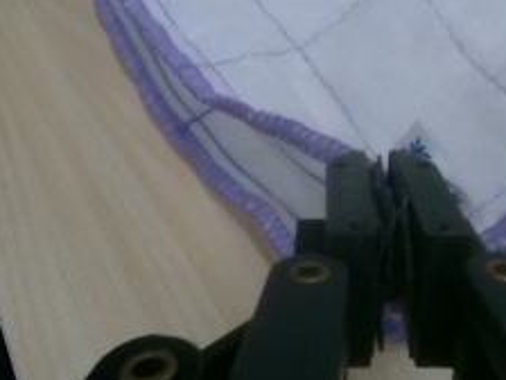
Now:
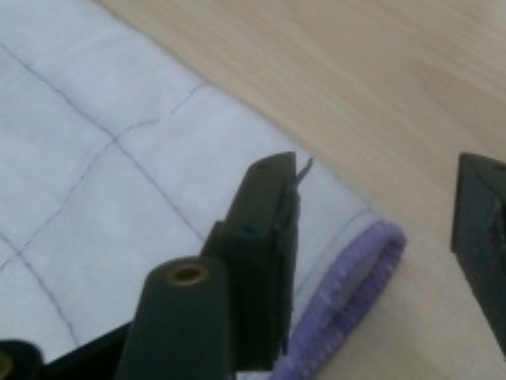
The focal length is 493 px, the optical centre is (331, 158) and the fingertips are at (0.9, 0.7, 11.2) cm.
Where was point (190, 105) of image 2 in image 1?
out of view
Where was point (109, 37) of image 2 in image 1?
out of view
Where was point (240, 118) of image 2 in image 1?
out of view
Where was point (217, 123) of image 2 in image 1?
out of view
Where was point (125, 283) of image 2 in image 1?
[402, 87]
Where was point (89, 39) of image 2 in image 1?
out of view
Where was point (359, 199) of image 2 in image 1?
out of view
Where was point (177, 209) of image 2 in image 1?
[456, 39]
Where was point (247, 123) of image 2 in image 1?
out of view
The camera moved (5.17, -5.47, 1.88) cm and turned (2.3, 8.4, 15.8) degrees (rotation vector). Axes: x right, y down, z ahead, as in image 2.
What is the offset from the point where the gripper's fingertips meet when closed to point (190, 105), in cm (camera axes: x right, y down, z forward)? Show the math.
In image 1: out of view, so can't triangulate
Depth by eye: about 16.6 cm
Right of the camera = (x - centre x) * depth / focal length = (190 - 331) * 16.6 / 493 = -4.7 cm
Down from the camera = (y - centre y) * depth / focal length = (105 - 158) * 16.6 / 493 = -1.8 cm
Offset = (right, down, depth) - fingertips = (-4.7, -1.8, 16.6) - (0.9, 0.7, 11.2) = (-5.6, -2.5, 5.4) cm
Would closing now pinch that exact spot? no
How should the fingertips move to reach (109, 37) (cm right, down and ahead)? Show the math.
In image 1: out of view, so can't triangulate
Depth by eye: about 18.4 cm
Right of the camera = (x - centre x) * depth / focal length = (109 - 331) * 18.4 / 493 = -8.3 cm
Down from the camera = (y - centre y) * depth / focal length = (37 - 158) * 18.4 / 493 = -4.5 cm
Offset = (right, down, depth) - fingertips = (-8.3, -4.5, 18.4) - (0.9, 0.7, 11.2) = (-9.2, -5.2, 7.2) cm
Would closing now pinch that exact spot? no
